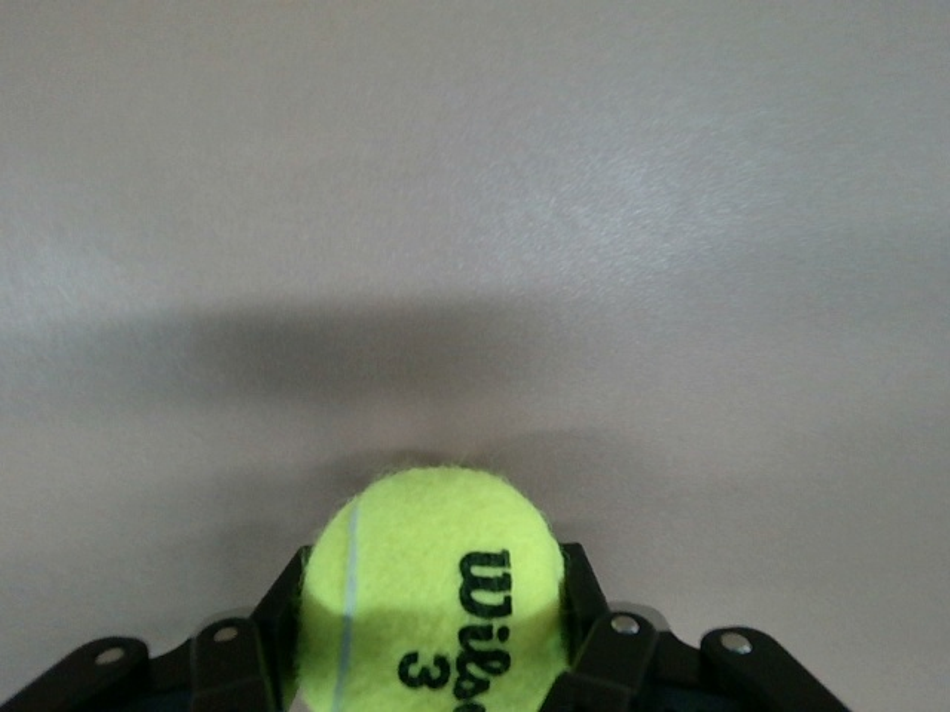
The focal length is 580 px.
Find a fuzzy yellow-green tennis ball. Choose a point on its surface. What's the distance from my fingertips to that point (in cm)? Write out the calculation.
Where the fingertips would meet: pixel (440, 567), depth: about 16.4 cm
Fuzzy yellow-green tennis ball: pixel (431, 601), depth: about 11.4 cm
Forward = object depth - fingertip depth = 11.4 - 16.4 = -5.0 cm
Right of the fingertips: about 0.1 cm
Down from the fingertips: about -1.1 cm
Distance = sqrt(forward^2 + right^2 + down^2) = sqrt((-5.0)^2 + 0.1^2 + (-1.1)^2) = 5.1 cm
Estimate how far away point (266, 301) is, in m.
0.170
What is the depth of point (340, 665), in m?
0.113
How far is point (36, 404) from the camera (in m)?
0.173
